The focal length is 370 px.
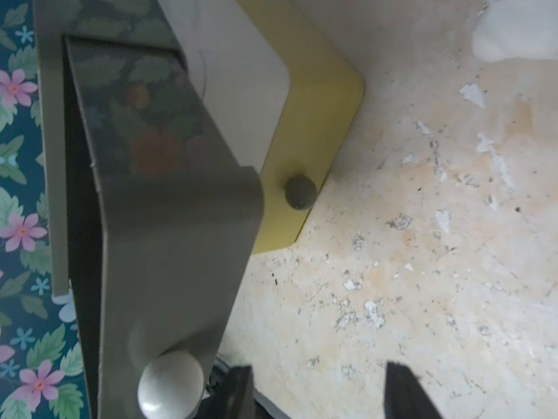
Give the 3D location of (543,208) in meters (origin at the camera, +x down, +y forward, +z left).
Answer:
(-0.001, 0.189, -0.144)

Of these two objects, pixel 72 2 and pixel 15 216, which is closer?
pixel 72 2

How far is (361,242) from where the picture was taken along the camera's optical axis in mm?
316

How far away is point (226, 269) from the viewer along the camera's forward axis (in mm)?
164

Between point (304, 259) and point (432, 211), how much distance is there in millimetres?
170

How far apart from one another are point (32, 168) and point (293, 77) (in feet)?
2.230

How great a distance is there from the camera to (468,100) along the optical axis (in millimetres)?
218

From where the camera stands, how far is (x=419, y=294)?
0.269 meters

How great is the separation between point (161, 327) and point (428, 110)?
0.670 ft

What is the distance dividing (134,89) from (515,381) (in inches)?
10.14

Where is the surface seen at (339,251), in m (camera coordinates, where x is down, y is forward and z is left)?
(0.035, 0.343, -0.059)

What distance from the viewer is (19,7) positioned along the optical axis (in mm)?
708

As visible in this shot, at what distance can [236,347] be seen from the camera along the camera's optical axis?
57.6cm

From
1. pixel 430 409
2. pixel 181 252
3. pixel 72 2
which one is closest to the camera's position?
pixel 430 409

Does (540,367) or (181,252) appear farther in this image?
(540,367)

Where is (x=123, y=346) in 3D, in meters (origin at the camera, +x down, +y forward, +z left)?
(0.052, 0.164, 0.063)

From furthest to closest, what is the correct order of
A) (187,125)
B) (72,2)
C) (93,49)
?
(72,2) > (93,49) > (187,125)

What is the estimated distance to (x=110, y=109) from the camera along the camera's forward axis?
0.161 meters

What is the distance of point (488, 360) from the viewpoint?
0.229 m

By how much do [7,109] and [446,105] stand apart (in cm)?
78.4

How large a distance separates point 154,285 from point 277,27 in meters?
0.234

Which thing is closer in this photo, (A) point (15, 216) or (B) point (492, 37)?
(B) point (492, 37)

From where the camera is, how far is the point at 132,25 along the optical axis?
21.6cm
